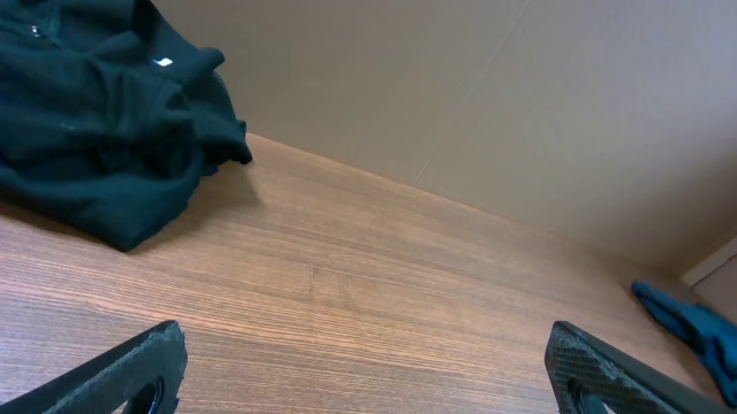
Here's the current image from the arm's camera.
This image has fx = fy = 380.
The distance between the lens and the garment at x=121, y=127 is 30 cm.
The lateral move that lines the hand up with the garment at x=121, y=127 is 20 cm left.
